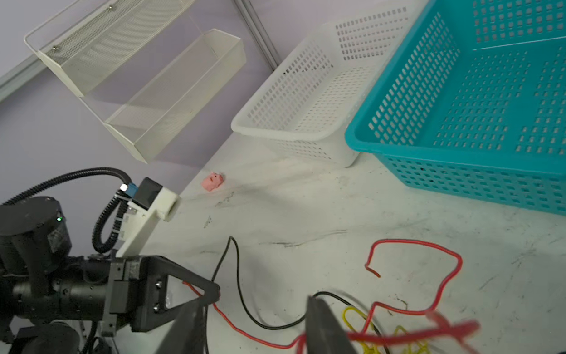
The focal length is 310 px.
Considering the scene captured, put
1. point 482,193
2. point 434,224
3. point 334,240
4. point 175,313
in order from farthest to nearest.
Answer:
point 334,240 → point 434,224 → point 482,193 → point 175,313

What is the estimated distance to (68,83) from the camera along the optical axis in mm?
511

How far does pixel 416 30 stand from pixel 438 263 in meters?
0.312

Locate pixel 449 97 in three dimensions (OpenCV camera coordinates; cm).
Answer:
(25.0, -11.5, 48.4)

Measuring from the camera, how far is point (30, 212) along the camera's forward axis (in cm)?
27.7

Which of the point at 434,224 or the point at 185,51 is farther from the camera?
the point at 185,51

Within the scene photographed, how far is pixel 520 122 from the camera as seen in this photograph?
400 millimetres

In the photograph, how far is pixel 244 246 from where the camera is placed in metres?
0.508

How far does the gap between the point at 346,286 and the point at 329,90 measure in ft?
1.396

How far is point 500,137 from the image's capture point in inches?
15.82

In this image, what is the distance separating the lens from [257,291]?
17.21 inches

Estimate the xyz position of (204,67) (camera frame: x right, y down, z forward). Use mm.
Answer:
(-202, -261, 739)

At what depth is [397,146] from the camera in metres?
0.331

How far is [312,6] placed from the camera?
0.702m

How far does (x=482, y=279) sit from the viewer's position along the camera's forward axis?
0.320 meters

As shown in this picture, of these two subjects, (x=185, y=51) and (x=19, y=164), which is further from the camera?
(x=185, y=51)

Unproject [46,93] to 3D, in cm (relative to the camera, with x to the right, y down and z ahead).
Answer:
(-47.5, -15.6, 55.3)

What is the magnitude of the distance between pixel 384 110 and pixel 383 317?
23.1cm

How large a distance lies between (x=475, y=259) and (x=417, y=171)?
0.096m

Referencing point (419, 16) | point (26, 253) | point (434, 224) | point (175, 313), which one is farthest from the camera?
point (419, 16)

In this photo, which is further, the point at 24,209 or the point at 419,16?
the point at 419,16

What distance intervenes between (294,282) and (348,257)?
3.03 inches

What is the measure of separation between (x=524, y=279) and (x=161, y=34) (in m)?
0.741
